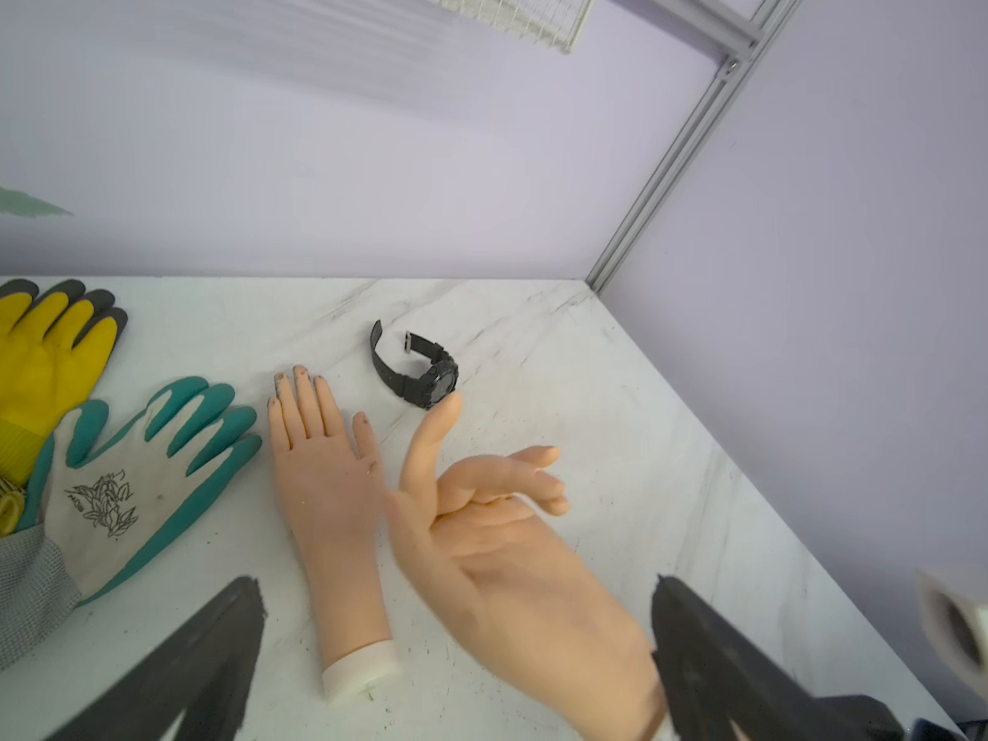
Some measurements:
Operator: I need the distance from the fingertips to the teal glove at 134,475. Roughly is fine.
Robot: 311 millimetres.
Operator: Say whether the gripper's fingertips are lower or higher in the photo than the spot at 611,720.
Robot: Higher.
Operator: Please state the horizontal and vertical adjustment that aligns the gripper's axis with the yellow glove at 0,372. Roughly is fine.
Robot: 343 millimetres to the left, then 56 millimetres down.
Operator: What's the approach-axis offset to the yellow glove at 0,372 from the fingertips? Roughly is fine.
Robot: 211 millimetres.
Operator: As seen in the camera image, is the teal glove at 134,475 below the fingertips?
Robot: No.
